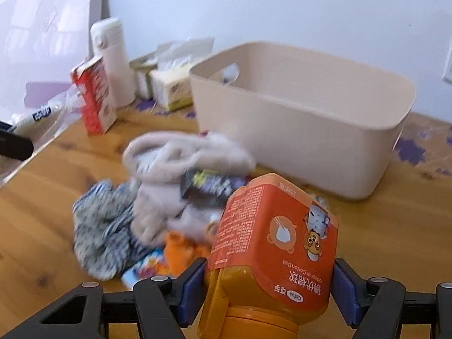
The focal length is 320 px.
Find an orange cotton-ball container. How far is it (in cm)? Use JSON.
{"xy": [273, 251], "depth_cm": 10.9}
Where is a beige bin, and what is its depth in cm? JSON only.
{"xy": [307, 122], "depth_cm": 33.8}
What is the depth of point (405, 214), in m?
0.38
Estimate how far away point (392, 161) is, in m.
0.46
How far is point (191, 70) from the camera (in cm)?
41.5
